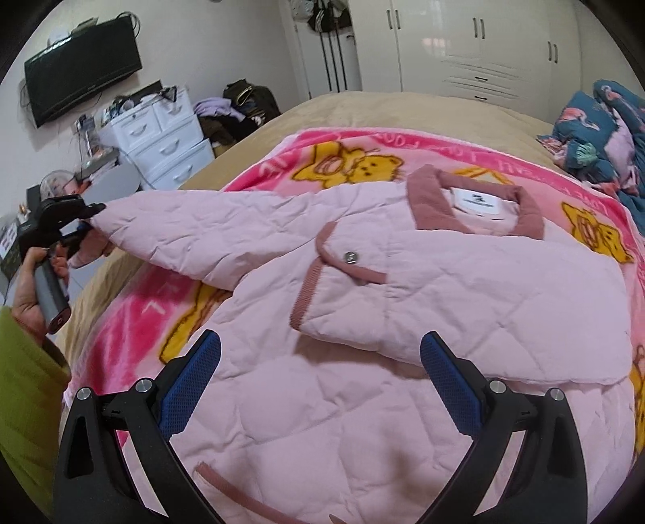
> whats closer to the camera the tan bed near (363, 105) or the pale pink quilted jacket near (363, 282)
pale pink quilted jacket
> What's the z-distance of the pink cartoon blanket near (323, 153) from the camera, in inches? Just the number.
20.3
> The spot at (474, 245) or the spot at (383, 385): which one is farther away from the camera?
spot at (474, 245)
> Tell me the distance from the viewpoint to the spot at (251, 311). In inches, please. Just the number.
9.7
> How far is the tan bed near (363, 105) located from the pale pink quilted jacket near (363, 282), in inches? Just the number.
42.3
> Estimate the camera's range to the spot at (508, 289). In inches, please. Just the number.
7.2
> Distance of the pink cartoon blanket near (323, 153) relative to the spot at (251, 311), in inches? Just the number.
16.1
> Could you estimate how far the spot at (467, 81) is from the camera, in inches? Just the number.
59.9
